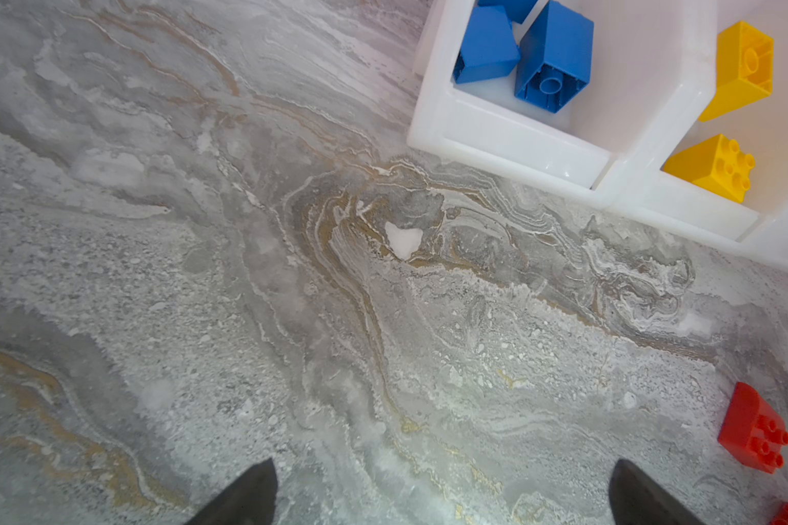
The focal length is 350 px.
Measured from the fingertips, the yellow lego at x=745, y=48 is 27 cm away.
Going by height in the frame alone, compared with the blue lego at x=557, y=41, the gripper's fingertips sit lower.
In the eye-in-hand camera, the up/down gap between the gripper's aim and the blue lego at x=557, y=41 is 11 cm up.
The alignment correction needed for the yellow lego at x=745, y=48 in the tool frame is 18 cm right and 11 cm up.
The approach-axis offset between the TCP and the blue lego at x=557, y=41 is 17 cm.
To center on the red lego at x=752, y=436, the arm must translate right.
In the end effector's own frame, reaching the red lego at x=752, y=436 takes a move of 22 cm right, 11 cm down and 10 cm forward.
